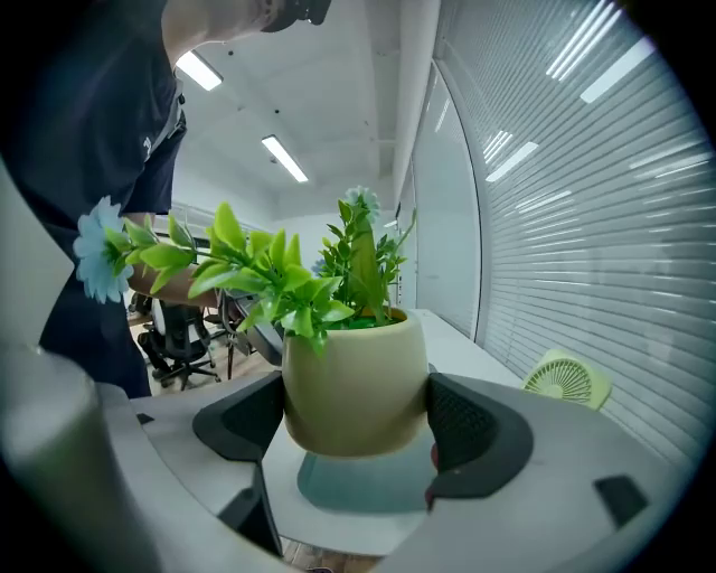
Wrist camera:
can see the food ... Nope
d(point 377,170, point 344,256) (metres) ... 4.27
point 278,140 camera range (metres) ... 1.64
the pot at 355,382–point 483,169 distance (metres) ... 0.78
